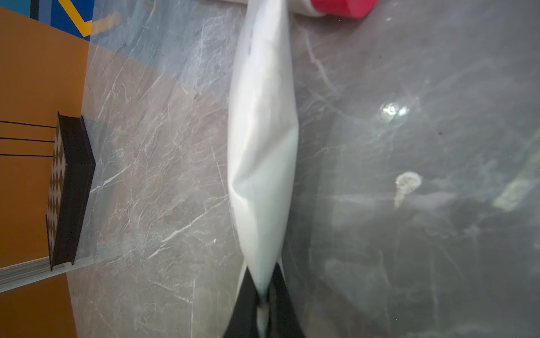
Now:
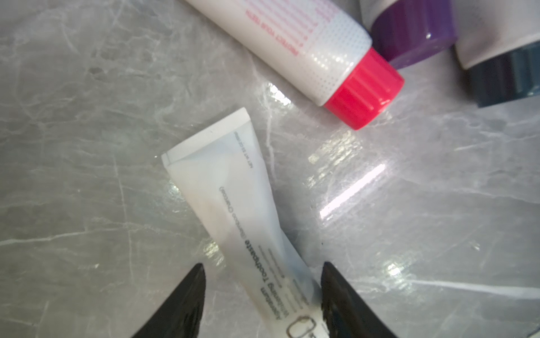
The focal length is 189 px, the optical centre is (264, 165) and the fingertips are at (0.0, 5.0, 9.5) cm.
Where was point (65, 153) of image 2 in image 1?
[190, 158]
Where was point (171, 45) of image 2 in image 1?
[227, 47]
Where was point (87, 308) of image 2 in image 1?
[214, 283]
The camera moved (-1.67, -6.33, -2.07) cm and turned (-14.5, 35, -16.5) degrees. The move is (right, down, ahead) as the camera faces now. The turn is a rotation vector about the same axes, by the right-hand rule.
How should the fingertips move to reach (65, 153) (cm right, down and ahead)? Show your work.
Same point in image 1: (190, 158)
Lens distortion: small
With the camera's turn undone = (190, 158) rotated by (14.5, -35, 16.5) degrees = (-16, 20)
Parallax in y = 20 − 153 = -133 px
Pixels from centre = 20 − 165 = -145 px
Depth = (focal length × move down − pixels from centre × move ahead) ÷ parallax = (189 × (-6.33) − (-145) × (-2.07)) ÷ (-133) = (-1196.37 − 300.15) ÷ (-133) = -1496.52 ÷ (-133) = 11.3 cm
Right of the camera = (x − centre x) × depth ÷ focal length = (65 − 264) × 11.3 ÷ 189 = -11.9 cm
Down from the camera = (y − centre y) × depth ÷ focal length = (153 − 165) × 11.3 ÷ 189 = -0.7 cm
From the fingertips = (right, down, depth) − fingertips = (-11.9, -0.7, 11.3) − (0.0, 5.0, 9.5) = (-11.9, -5.7, 1.8) cm
Would the fingertips close on that exact spot? no
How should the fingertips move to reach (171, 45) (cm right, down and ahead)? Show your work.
Same point in image 1: (227, 47)
Lens distortion: small
With the camera's turn undone = (227, 47) rotated by (14.5, -35, 16.5) degrees = (113, -138)
Parallax in y = -138 − 45 = -183 px
Pixels from centre = -138 − 165 = -303 px
Depth = (focal length × move down − pixels from centre × move ahead) ÷ parallax = (189 × (-6.33) − (-303) × (-2.07)) ÷ (-183) = (-1196.37 − 627.21) ÷ (-183) = -1823.58 ÷ (-183) = 10.0 cm
Right of the camera ≈ -4.9 cm
Down from the camera ≈ -6.0 cm
From the fingertips = (right, down, depth) − fingertips = (-4.9, -6.0, 10.0) − (0.0, 5.0, 9.5) = (-4.9, -11.0, 0.5) cm
Would the fingertips close on that exact spot? no
